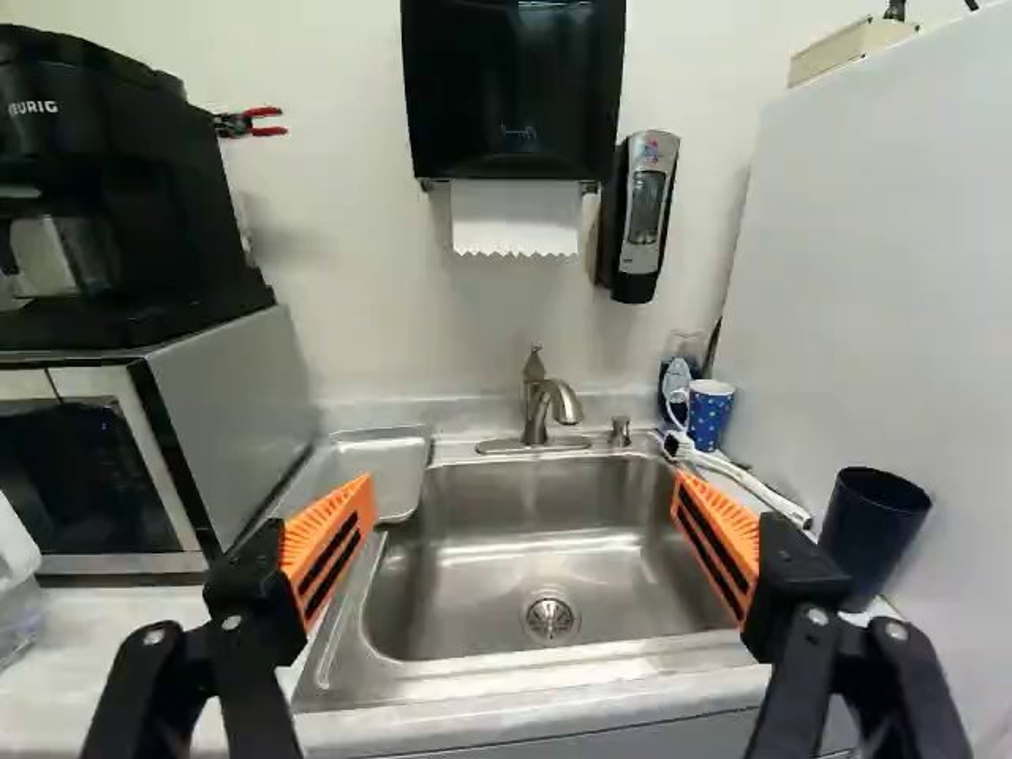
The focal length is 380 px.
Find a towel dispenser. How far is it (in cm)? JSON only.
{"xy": [511, 79], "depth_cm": 48.9}
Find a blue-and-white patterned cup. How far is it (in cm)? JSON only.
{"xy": [712, 399], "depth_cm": 75.8}
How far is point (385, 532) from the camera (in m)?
0.603
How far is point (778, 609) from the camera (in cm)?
11.0
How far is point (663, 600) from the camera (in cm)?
71.0
